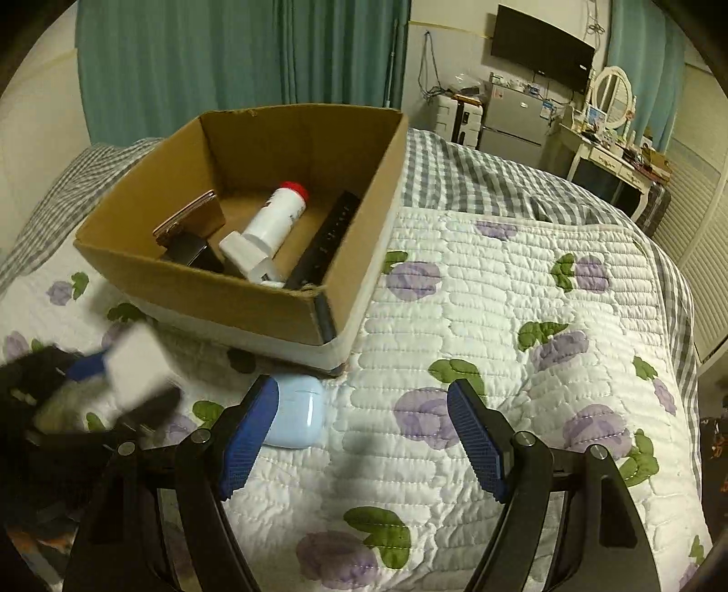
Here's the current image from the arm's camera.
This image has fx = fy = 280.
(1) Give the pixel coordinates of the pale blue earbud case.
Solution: (294, 417)
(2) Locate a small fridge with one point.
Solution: (514, 119)
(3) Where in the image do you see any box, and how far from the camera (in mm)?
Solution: (346, 283), 118 mm
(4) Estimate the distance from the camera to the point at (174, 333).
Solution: around 198 mm
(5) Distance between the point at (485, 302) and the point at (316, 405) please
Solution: around 152 mm
